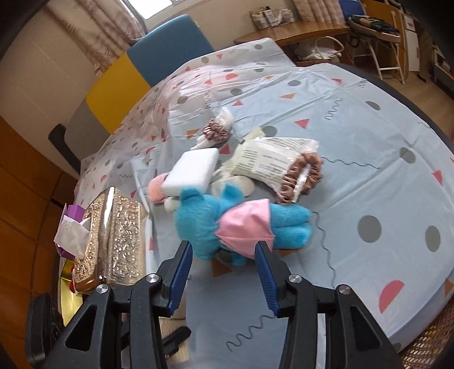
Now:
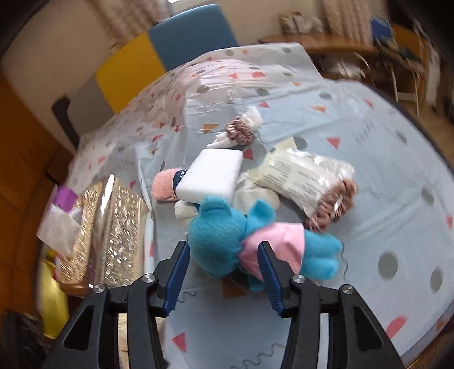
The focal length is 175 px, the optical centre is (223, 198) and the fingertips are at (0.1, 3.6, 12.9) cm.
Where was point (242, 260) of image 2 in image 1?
[219, 236]
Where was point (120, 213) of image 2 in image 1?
[122, 216]
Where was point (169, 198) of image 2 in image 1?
[163, 200]
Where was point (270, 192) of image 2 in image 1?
[244, 178]
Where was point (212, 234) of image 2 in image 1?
[189, 217]
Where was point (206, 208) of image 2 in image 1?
[183, 197]
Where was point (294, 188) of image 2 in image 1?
[261, 170]
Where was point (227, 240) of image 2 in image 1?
[203, 220]
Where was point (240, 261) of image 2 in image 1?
[217, 237]
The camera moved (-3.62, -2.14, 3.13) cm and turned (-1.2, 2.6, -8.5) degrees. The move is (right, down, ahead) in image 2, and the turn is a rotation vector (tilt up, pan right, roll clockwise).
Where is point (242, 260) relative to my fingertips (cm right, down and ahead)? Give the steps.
Same point in image 1: (219, 236)
Lens distortion: small
With the camera's turn undone = (219, 236) rotated by (1.2, -2.6, 8.5) degrees = (206, 231)
Parallax in x = 206 - 242 = -36 px
Pixels from centre = 206 - 223 = -17 px
Depth = (focal length · move right - pixels from centre · move ahead) / parallax = (175 · (-3.62) - (-17) · 3.13) / (-36) = (-633.5 - (-53.21)) / (-36) = -580.29 / (-36) = 16.1 cm
Right of the camera ≈ 1.9 cm
Down from the camera ≈ 6.0 cm
Offset = (right, down, depth) - fingertips = (1.9, 6.0, 16.1) - (0.1, 3.6, 12.9) = (1.8, 2.4, 3.2) cm
If I closed now, would that point be between the fingertips? no
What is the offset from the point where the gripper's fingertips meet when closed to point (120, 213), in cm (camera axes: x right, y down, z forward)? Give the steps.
Same point in image 1: (122, 216)
Lens distortion: too large to triangulate
Depth ≈ 21.0 cm
Right of the camera ≈ -14.1 cm
Down from the camera ≈ 2.0 cm
Offset = (right, down, depth) - fingertips = (-14.1, 2.0, 21.0) - (0.1, 3.6, 12.9) = (-14.2, -1.6, 8.1) cm
If I closed now, would that point be between the fingertips? no
